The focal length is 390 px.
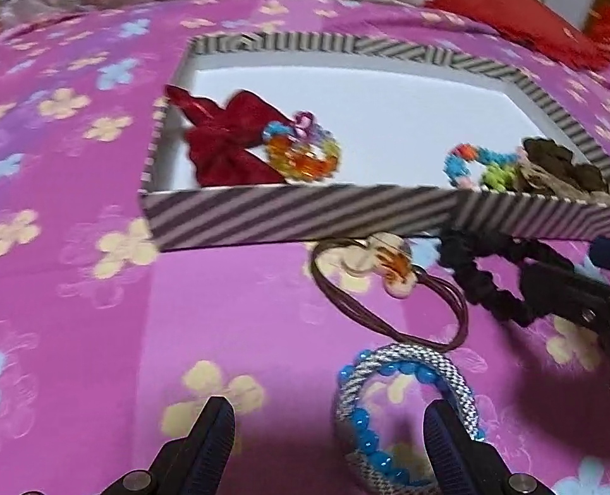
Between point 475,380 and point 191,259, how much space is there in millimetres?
142

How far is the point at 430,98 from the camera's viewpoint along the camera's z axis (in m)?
0.324

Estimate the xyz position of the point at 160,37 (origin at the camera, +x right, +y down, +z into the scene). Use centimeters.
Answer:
(-18.0, -27.0, 41.4)

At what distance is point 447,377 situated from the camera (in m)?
0.136

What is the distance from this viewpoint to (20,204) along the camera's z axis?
0.678 ft

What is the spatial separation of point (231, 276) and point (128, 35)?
0.443m

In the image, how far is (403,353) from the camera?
0.140 meters

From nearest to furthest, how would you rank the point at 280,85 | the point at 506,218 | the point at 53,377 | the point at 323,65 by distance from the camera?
1. the point at 53,377
2. the point at 506,218
3. the point at 280,85
4. the point at 323,65

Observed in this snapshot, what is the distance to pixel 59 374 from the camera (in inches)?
5.40

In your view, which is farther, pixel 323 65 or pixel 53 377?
pixel 323 65

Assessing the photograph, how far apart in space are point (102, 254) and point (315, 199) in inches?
4.37

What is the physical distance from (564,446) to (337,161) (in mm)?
197

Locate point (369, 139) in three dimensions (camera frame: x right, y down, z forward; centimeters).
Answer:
(4.3, -7.6, 26.1)

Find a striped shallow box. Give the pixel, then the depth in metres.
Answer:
(333,214), 0.180 metres

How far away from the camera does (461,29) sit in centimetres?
54.9

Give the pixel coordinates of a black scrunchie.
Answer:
[491, 281]

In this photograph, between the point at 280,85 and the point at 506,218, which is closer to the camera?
the point at 506,218

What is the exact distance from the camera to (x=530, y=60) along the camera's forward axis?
1.771ft

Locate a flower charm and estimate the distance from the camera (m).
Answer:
(384, 274), 0.181 m

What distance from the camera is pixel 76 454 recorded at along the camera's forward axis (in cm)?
11.6
